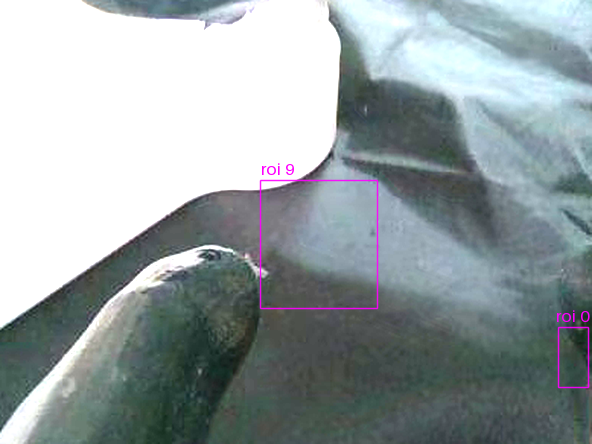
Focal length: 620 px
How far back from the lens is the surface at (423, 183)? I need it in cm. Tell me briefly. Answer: The surface at (423, 183) lies at roughly 19.2cm from the camera.
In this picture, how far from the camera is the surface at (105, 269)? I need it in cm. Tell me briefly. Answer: The surface at (105, 269) appears at a camera distance of 17.2cm.
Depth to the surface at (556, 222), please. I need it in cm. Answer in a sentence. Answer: Looking through the camera, the surface at (556, 222) is about 17.9cm away.
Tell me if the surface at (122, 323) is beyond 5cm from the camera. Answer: yes
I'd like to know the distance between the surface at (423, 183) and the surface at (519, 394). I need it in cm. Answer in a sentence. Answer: Between the surface at (423, 183) and the surface at (519, 394), the distance is 7.5cm.
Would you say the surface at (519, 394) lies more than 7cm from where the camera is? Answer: yes
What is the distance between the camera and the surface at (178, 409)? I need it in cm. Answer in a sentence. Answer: The photo places the surface at (178, 409) at a depth of 6.8cm.
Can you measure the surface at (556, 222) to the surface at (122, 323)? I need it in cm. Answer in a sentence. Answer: The surface at (556, 222) and the surface at (122, 323) sit about 14.5cm from each other.
